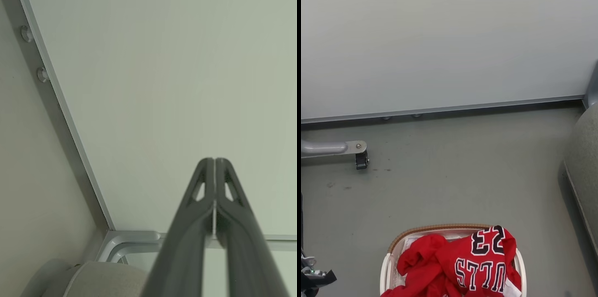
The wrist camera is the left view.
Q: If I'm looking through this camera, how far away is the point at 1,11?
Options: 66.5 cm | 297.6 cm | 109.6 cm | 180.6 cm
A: 66.5 cm
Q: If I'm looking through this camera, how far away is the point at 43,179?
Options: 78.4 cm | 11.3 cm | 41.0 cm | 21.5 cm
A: 78.4 cm
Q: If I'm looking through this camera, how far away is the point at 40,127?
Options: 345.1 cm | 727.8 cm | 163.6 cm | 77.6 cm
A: 77.6 cm
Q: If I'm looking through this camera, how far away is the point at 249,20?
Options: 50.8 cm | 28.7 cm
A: 50.8 cm
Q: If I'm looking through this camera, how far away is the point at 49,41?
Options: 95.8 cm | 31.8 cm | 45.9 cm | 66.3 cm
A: 66.3 cm
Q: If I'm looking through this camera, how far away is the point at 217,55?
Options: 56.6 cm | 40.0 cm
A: 56.6 cm
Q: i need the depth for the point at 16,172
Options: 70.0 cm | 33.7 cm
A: 70.0 cm
